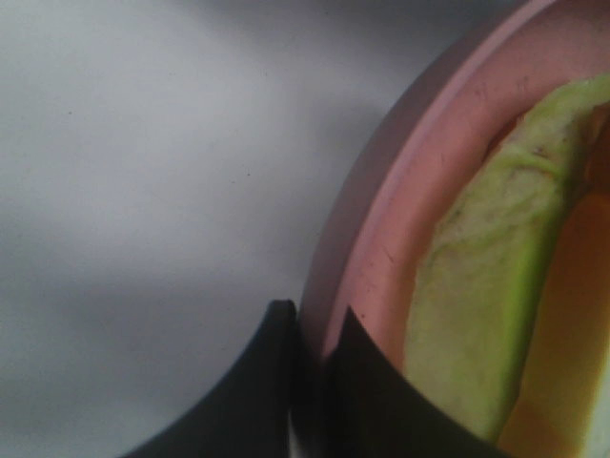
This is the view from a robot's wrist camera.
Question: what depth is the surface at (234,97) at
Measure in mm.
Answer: 234 millimeters.

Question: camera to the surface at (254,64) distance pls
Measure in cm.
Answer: I'd estimate 23.6 centimeters.

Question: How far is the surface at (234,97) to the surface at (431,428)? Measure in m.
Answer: Around 0.195 meters, point to point.

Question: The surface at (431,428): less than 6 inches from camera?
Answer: Yes.

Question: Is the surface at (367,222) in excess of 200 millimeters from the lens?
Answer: No.

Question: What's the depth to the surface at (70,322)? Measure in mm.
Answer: Maybe 217 millimeters.

